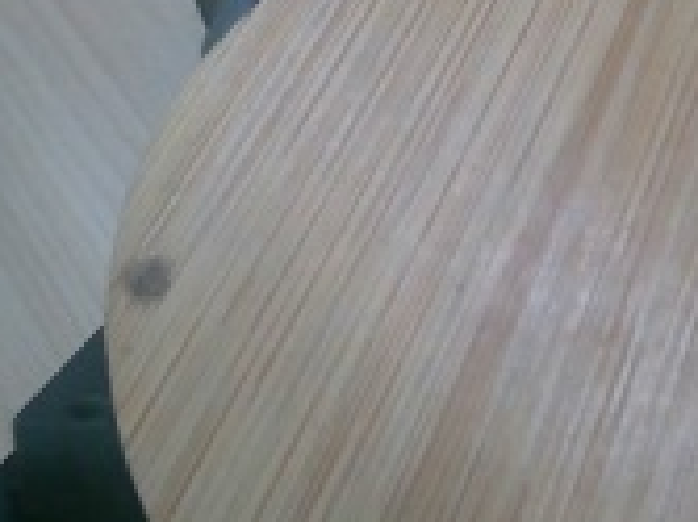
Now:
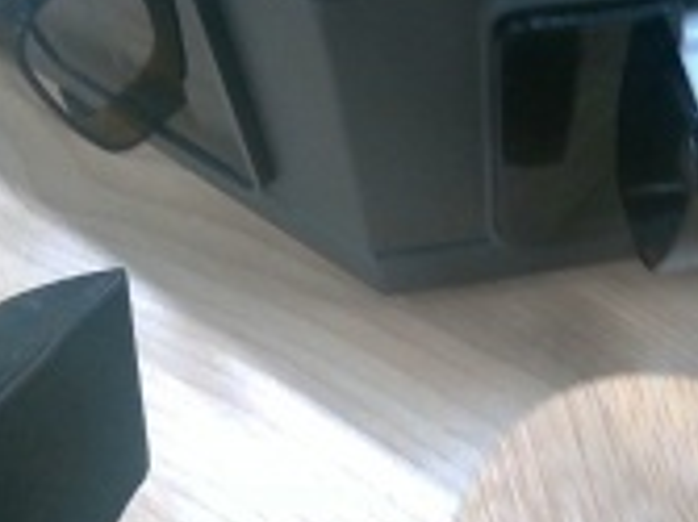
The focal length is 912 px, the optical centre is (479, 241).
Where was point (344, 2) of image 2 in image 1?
out of view
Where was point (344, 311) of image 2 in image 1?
out of view
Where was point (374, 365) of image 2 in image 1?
out of view
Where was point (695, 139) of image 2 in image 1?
out of view
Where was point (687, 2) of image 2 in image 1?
out of view
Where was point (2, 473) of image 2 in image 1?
on the gripper
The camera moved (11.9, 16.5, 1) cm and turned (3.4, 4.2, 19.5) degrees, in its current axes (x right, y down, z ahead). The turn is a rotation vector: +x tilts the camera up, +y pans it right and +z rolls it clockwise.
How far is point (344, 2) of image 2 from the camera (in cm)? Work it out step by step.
In image 1: out of view, so can't triangulate
Depth by eye ≈ 15.0 cm
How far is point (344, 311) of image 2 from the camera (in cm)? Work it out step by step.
In image 1: out of view, so can't triangulate
Depth by eye ≈ 25.0 cm
